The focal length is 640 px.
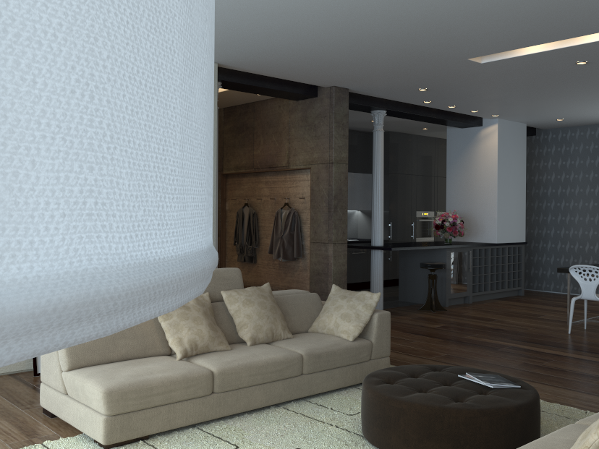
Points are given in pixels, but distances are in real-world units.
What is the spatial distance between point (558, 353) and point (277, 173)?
14.0 ft

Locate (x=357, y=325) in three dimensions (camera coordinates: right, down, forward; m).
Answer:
(0.47, 0.81, 5.19)

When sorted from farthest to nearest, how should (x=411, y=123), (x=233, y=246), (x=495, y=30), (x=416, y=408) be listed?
(x=411, y=123) > (x=233, y=246) > (x=495, y=30) > (x=416, y=408)

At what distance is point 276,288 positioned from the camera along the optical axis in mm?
8997

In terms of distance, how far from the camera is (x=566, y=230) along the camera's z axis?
11.7m

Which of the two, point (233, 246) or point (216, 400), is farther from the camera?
point (233, 246)

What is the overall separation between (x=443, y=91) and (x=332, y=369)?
187 inches

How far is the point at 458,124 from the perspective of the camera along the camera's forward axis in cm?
1070

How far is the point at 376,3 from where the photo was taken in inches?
192

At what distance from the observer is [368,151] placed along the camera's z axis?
493 inches

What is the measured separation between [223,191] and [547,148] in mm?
6165

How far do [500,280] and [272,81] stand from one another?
5.54m

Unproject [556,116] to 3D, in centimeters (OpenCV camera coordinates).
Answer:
(414, -174, 1046)

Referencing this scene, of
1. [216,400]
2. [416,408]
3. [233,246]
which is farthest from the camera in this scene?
[233,246]

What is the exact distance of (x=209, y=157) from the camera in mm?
276

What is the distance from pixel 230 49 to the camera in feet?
20.5

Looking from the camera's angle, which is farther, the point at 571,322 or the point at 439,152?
the point at 439,152

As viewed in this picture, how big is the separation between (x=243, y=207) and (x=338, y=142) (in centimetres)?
206

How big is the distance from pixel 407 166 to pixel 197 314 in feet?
28.8

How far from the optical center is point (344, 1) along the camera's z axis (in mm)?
4832

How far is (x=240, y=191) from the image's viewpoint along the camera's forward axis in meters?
9.59

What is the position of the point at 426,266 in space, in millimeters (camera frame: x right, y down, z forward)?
(1820, 601, 9297)

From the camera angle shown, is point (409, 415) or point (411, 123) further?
point (411, 123)
